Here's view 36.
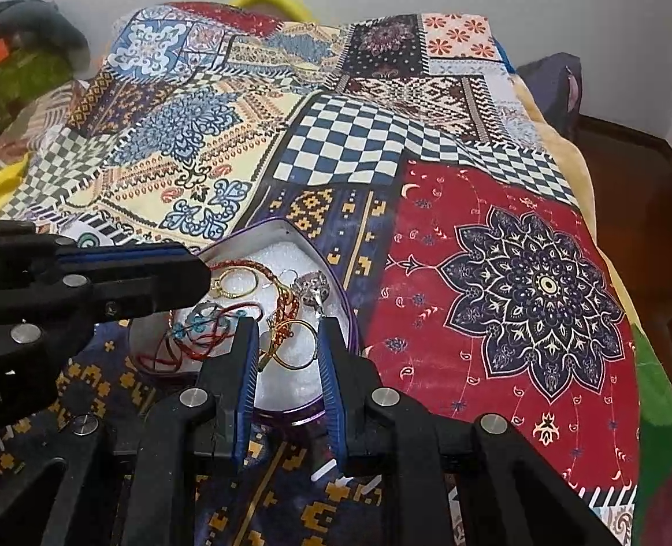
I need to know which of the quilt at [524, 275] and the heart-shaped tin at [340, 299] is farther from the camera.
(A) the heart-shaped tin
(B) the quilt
B
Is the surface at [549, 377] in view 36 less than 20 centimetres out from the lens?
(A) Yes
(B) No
A
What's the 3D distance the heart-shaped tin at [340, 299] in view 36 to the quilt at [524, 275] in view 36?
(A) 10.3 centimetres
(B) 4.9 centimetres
A
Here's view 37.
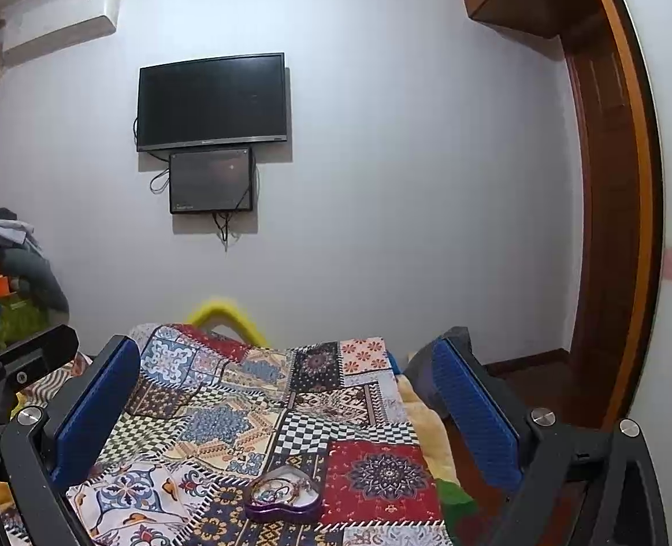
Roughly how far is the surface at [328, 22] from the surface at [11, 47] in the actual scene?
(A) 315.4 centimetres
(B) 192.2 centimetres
B
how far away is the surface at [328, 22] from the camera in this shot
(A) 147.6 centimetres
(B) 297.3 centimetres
A
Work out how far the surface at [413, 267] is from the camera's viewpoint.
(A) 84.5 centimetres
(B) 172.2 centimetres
B
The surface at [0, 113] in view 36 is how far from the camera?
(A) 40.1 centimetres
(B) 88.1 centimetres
B
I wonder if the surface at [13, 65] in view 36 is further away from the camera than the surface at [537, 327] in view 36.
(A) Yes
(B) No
A
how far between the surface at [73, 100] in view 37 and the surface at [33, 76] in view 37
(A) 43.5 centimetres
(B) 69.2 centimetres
A
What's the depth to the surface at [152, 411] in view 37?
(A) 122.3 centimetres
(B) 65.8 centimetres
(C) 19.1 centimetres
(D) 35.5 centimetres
B
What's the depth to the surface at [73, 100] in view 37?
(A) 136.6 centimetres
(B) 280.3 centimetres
A
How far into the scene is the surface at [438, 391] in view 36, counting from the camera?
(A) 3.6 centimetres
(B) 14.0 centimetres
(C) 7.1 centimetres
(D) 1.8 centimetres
B
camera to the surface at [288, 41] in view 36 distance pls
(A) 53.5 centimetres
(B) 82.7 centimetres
A
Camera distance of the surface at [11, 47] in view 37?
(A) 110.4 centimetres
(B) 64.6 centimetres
A
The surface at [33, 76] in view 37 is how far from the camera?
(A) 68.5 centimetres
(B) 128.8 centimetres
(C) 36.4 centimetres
B
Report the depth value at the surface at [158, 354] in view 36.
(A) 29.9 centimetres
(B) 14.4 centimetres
B
